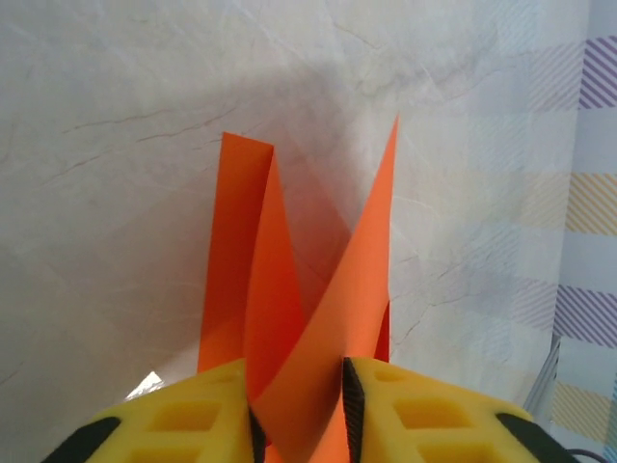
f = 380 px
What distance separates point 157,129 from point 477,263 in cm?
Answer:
about 23.9cm
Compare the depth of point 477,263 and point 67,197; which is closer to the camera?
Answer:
point 67,197
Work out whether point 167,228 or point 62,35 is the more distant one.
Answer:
point 167,228
